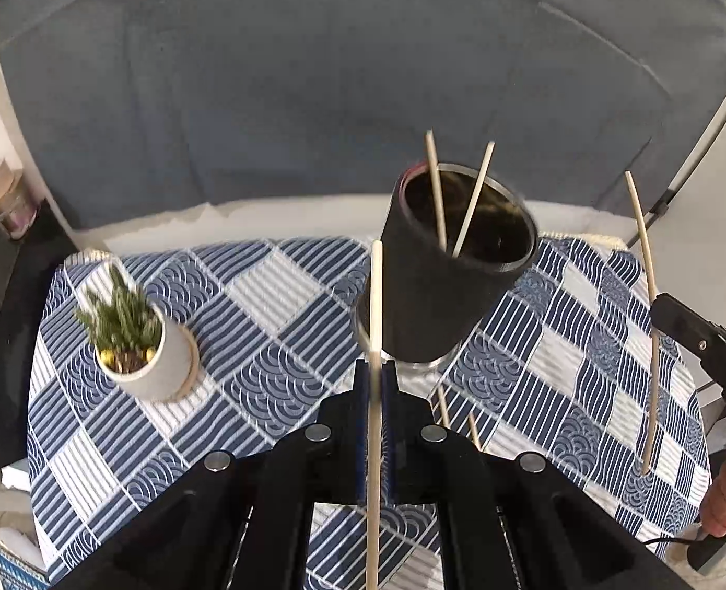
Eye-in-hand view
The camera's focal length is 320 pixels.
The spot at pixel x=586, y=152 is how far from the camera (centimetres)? Close to 38.5 cm.
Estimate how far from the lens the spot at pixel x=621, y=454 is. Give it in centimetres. Estimated at 27.4 cm.
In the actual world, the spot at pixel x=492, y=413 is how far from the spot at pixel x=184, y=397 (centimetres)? My estimate is 29.9 cm.
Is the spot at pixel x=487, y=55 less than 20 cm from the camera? no
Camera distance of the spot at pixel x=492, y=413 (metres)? Close to 0.292 m.
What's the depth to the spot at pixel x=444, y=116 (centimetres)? Roughly 31.9 cm.
